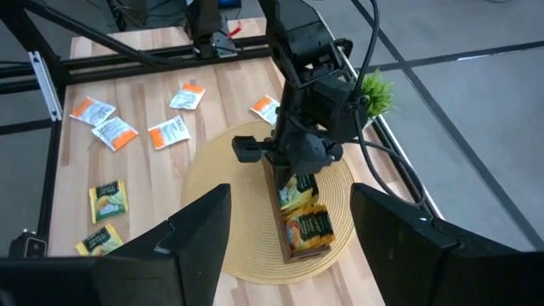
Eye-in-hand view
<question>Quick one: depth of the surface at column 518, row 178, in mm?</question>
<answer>1672 mm.</answer>
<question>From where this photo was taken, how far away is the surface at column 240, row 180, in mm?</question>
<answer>593 mm.</answer>
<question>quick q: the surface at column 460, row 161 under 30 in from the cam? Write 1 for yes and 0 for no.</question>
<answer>0</answer>
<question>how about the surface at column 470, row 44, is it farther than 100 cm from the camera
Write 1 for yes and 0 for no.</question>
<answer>1</answer>
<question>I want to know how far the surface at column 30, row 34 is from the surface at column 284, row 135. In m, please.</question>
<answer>0.580 m.</answer>
